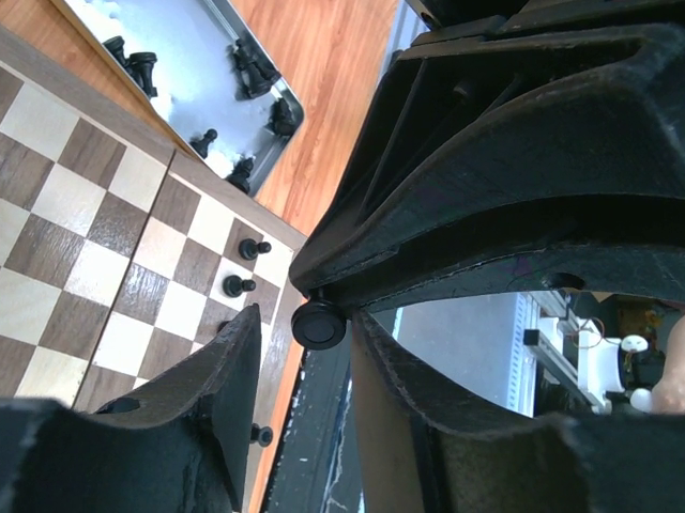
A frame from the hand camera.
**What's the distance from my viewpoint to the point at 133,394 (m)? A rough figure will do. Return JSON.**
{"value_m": 0.08}

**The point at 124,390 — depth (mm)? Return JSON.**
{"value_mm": 254}

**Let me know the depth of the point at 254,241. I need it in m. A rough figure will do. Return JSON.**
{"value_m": 0.33}

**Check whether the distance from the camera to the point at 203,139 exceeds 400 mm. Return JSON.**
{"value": false}

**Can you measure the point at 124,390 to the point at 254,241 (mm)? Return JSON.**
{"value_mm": 131}

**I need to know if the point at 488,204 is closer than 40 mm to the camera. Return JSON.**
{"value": false}

